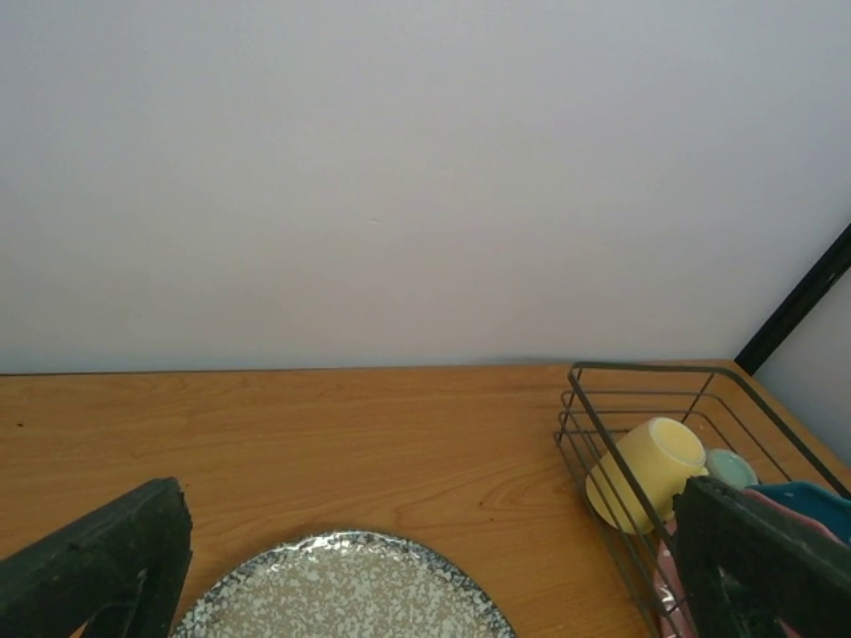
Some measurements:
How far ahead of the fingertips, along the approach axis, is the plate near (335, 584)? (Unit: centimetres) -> 21.2
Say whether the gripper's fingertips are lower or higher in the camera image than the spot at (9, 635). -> higher
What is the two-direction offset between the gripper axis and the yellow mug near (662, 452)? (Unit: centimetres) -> right by 21.7, down by 23.8
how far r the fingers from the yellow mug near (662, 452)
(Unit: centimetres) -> 44.9
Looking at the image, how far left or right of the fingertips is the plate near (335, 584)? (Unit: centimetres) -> left by 7.1
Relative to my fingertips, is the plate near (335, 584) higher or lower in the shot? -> lower
